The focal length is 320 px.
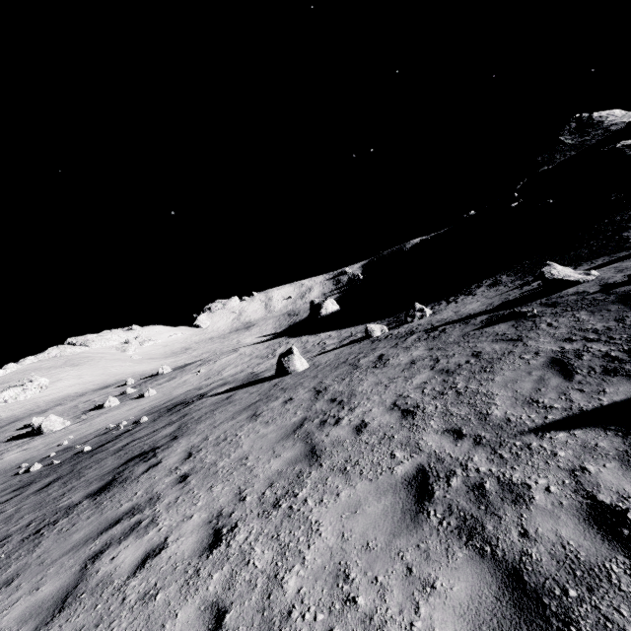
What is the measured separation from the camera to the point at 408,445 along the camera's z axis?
5.42m

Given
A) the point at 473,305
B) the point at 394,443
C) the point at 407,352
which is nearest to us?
the point at 394,443

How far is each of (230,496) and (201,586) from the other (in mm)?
1844

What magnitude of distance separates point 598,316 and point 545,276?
205 inches

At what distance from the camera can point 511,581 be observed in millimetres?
2865

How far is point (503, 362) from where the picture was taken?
24.0ft

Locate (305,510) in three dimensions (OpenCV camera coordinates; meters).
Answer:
(-0.15, 2.88, 4.67)

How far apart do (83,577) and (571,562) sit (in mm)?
6335

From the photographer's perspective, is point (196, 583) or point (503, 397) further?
point (503, 397)

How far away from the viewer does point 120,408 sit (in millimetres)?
25422

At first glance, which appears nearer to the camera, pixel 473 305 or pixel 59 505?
pixel 59 505

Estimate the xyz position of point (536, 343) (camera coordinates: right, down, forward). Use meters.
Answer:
(5.36, 0.68, 7.64)

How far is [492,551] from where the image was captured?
3.18m

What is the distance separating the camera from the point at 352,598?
3176 mm

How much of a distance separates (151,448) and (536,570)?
35.2 ft

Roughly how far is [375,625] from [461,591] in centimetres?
86

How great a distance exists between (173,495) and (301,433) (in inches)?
114

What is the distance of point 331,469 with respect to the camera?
5480 mm

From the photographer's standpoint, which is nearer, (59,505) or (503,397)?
(503,397)

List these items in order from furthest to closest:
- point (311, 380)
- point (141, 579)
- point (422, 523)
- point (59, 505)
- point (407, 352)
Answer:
point (311, 380)
point (407, 352)
point (59, 505)
point (141, 579)
point (422, 523)

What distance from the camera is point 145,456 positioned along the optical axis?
31.2 ft

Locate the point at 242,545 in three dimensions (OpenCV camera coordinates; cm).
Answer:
(-102, 319, 437)

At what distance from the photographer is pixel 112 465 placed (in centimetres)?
981
